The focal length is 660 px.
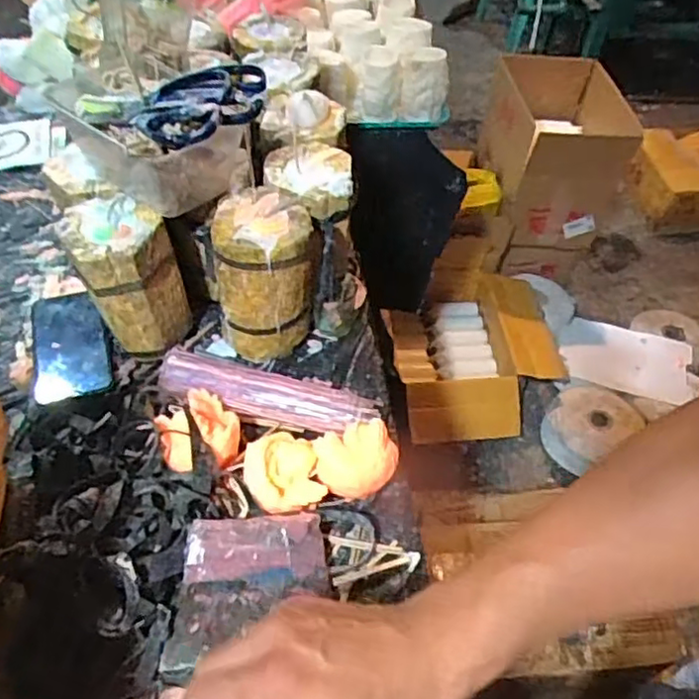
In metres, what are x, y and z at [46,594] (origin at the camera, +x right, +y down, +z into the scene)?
(-0.220, 0.178, 0.479)

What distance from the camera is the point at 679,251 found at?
6.446 ft

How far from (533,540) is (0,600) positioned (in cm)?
37.3

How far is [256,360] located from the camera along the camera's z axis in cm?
69.6

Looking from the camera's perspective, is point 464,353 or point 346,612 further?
point 464,353

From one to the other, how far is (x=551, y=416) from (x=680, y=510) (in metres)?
1.145

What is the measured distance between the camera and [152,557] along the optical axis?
492 mm

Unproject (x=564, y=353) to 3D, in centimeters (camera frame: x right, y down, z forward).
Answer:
(49.7, 1.0, 152.8)

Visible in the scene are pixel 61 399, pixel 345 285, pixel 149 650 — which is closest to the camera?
pixel 149 650

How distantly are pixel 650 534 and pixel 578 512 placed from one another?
0.117 feet

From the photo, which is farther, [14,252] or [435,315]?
[435,315]

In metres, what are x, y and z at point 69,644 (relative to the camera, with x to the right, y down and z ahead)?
(-0.203, 0.214, 0.480)

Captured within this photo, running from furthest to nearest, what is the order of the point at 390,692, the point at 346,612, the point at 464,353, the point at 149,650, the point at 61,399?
the point at 464,353
the point at 61,399
the point at 149,650
the point at 346,612
the point at 390,692

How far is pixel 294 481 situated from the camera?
573 millimetres

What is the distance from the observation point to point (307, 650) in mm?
316

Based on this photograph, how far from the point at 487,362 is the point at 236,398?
40.30 inches

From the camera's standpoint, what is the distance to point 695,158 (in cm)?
213.2

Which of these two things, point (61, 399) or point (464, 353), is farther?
point (464, 353)

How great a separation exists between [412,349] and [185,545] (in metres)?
1.085

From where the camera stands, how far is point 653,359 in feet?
5.179

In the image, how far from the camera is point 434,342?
157.9cm

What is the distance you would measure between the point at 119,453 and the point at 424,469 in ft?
2.967

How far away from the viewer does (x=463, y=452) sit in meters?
1.425
